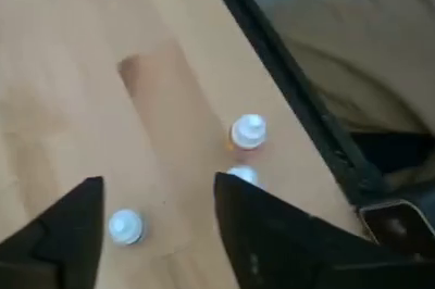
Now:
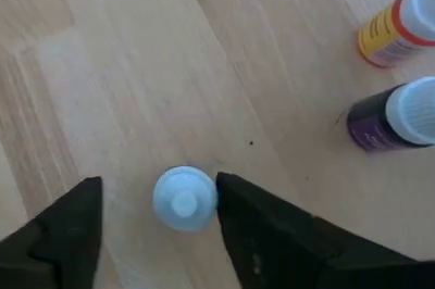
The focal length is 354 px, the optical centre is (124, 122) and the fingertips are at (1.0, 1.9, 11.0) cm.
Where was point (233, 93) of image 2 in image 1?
[156, 172]
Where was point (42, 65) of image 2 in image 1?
[47, 153]
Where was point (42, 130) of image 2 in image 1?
[46, 192]
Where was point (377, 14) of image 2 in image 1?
[228, 131]
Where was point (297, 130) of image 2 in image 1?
[190, 196]
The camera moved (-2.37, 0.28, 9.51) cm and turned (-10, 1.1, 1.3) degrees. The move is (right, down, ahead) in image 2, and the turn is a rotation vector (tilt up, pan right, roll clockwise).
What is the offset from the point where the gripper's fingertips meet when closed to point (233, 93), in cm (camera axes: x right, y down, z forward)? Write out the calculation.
In image 1: (156, 172)
Lens distortion: small
Without the rotation = (156, 172) rotated by (10, -1.1, -1.3) degrees = (149, 109)
Shift in x = 149 − 233 = -84 px
Pixels from centre = 149 − 124 = 25 px
Depth = (focal length × move right − pixels from centre × move ahead) / shift = (354 × (-2.37) − 25 × 9.51) / (-84) = (-838.98 − 237.75) / (-84) = -1076.73 / (-84) = 12.8 cm
Right of the camera = (x − centre x) × depth / focal length = (233 − 124) × 12.8 / 354 = 3.9 cm
Down from the camera = (y − centre y) × depth / focal length = (93 − 122) × 12.8 / 354 = -1.0 cm
Offset = (right, down, depth) − fingertips = (3.9, -1.0, 12.8) − (1.0, 1.9, 11.0) = (2.9, -2.9, 1.8) cm
Between the fingers? no
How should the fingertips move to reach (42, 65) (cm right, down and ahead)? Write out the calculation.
In image 1: (47, 153)
Lens distortion: small
Without the rotation = (47, 153) rotated by (10, -1.1, -1.3) degrees = (40, 93)
Shift in y = 93 − 65 = 28 px
Pixels from centre = 93 − 122 = -29 px
Depth = (focal length × move down − pixels from centre × move ahead) / shift = (354 × 0.28 − (-29) × 9.51) / 28 = (99.12 − (-275.79)) / 28 = 374.91 / 28 = 13.4 cm
Right of the camera = (x − centre x) × depth / focal length = (42 − 124) × 13.4 / 354 = -3.1 cm
Down from the camera = (y − centre y) × depth / focal length = (65 − 122) × 13.4 / 354 = -2.2 cm
Offset = (right, down, depth) − fingertips = (-3.1, -2.2, 13.4) − (1.0, 1.9, 11.0) = (-4.1, -4.1, 2.4) cm
Between the fingers? no
